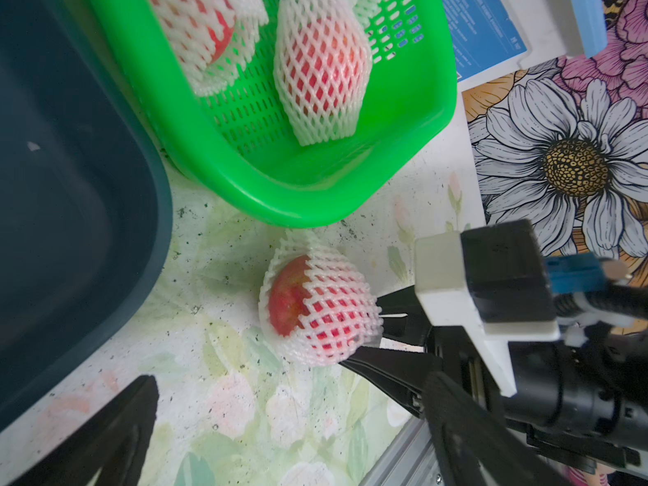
Of the surface at x=17, y=261 and the surface at x=305, y=109, which lies nearer to the camera?
Options: the surface at x=305, y=109 | the surface at x=17, y=261
=> the surface at x=17, y=261
Estimate how far from the lens the surface at x=283, y=281 is.
Options: 169 millimetres | 89 millimetres | 319 millimetres | 602 millimetres
=> 169 millimetres
Pick the nearer of the surface at x=204, y=424 and the surface at x=33, y=232.
Options: the surface at x=204, y=424 | the surface at x=33, y=232
=> the surface at x=33, y=232
In three-dimensional space, how far apart are the surface at x=17, y=261 and the surface at x=204, y=424?
Options: 128 millimetres | 66 millimetres | 249 millimetres
=> 128 millimetres
In this photo, does the surface at x=588, y=79 lie less than 340 millimetres from the point the shot was taken from?
Options: Yes | No
=> No
Say the depth of the surface at x=512, y=115.
Options: 323 millimetres | 586 millimetres | 1064 millimetres | 1930 millimetres
=> 586 millimetres
Compute the norm of the vector from the surface at x=283, y=281 to the surface at x=512, y=115.
Options: 631 millimetres | 1007 millimetres | 1607 millimetres | 396 millimetres
=> 631 millimetres
